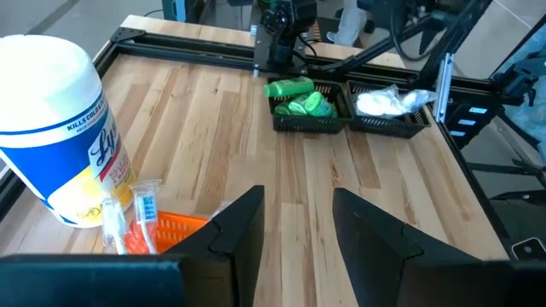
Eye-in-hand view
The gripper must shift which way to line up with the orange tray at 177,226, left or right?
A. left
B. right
A.
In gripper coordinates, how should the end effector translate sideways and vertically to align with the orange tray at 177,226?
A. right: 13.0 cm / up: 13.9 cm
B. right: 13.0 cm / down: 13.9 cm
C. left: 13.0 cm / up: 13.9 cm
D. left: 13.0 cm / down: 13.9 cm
D.
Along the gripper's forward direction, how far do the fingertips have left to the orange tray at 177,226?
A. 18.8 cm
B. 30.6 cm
A.
